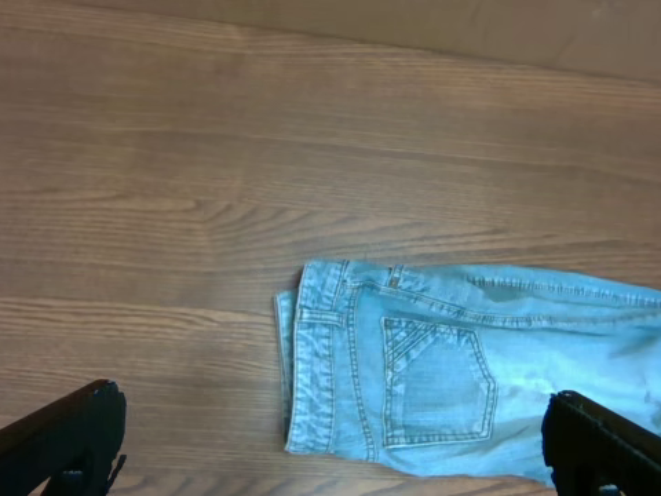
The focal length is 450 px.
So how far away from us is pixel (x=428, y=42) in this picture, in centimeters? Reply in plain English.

Pixel (x=428, y=42) sits about 60.7 centimetres away.

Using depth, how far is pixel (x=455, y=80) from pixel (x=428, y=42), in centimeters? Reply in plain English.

roughly 6.3 centimetres

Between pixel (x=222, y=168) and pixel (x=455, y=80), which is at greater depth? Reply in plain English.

Pixel (x=455, y=80) lies farther out.

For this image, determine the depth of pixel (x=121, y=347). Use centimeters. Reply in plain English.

The depth is 45.4 centimetres.

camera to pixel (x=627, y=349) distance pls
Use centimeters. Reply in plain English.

About 50.9 centimetres from the camera.

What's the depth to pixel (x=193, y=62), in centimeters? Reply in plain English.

Somewhere near 56.4 centimetres.

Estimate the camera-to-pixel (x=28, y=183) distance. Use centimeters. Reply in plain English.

That's 49.2 centimetres.

